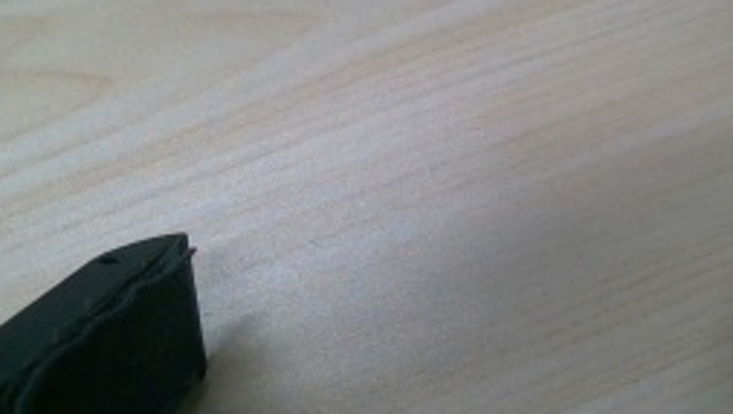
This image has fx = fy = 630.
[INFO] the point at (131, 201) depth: 0.118 m.
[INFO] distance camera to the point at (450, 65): 0.124 m.
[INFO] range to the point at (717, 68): 0.117 m.
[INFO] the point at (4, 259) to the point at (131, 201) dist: 0.023 m.
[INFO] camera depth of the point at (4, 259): 0.115 m.
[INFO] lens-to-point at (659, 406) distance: 0.089 m.
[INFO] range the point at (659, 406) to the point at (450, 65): 0.073 m.
